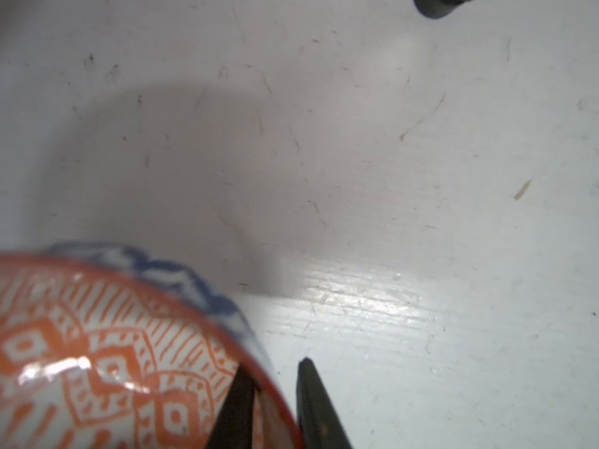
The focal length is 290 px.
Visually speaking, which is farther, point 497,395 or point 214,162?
point 497,395

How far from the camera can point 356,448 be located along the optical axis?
148mm

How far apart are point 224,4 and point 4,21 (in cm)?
6.9

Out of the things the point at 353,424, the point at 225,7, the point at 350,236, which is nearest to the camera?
the point at 225,7

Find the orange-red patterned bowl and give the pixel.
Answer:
[43, 357]

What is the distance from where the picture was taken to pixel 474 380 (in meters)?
0.141

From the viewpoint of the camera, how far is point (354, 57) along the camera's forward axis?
0.304 ft

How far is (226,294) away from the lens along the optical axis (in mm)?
115

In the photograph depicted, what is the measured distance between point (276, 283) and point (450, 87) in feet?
0.295

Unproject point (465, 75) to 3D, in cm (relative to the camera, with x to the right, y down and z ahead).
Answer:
(5.5, -4.7, 9.8)

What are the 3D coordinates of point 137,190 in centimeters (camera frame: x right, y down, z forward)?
(-5.9, -1.2, 9.8)

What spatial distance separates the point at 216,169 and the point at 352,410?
120mm

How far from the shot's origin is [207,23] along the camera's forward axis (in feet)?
0.278

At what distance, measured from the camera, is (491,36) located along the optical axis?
95 millimetres

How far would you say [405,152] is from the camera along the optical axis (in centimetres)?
10.4

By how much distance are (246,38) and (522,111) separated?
3.82 inches

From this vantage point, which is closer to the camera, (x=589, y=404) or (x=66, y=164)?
(x=66, y=164)

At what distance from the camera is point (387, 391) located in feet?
0.454
